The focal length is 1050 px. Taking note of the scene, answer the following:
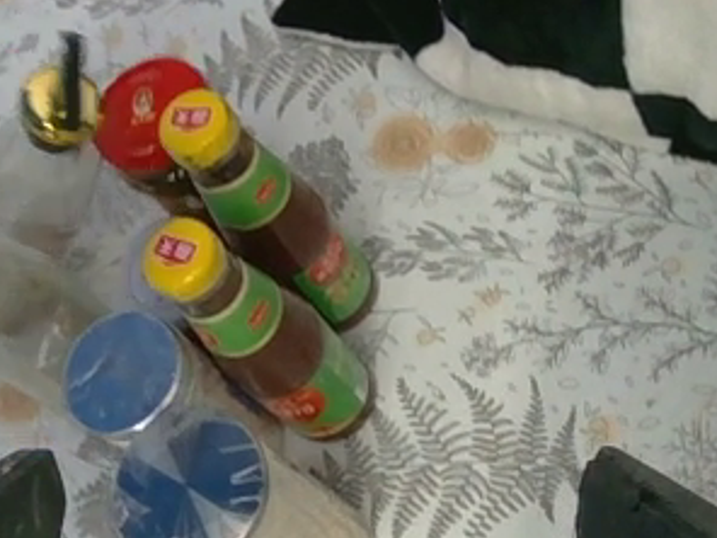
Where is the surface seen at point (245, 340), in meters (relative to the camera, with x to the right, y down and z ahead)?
(-0.050, 0.032, 0.460)

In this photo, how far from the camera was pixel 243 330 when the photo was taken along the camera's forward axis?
1.494 ft

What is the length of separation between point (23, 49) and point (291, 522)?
48.8 cm

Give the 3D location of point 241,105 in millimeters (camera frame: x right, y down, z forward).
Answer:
(-78, -106, 695)

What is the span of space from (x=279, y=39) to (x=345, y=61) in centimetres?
5.4

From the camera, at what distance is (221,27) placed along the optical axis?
73.0 cm

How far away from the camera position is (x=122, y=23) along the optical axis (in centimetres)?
76.4

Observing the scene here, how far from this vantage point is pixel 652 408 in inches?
20.84

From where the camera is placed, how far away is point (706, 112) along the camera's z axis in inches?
19.74

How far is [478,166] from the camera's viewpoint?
2.034 ft

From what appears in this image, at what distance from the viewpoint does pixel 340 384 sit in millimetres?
531

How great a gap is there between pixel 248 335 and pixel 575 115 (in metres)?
0.226

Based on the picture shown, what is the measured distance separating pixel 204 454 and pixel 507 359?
7.99 inches

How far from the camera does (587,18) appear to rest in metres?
0.505

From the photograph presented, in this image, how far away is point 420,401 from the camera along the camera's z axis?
569 millimetres

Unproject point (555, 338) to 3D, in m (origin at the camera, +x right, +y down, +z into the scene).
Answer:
(0.104, 0.037, 0.561)
